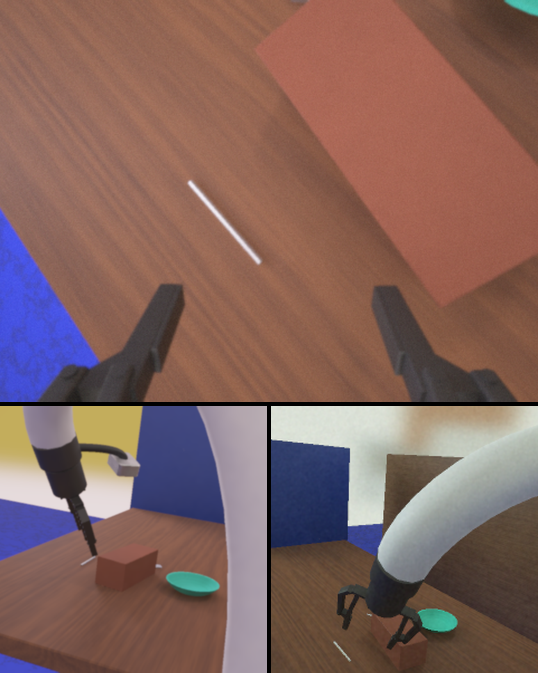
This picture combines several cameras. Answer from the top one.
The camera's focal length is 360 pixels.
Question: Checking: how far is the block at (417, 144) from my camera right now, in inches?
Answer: 5.7 in

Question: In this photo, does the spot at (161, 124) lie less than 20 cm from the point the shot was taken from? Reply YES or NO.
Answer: NO

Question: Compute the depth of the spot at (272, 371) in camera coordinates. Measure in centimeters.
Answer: 21.6 cm

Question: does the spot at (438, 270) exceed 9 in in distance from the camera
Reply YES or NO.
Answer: NO

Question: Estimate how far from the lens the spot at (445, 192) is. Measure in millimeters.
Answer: 139 mm

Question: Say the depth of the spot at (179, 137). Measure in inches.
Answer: 9.7 in

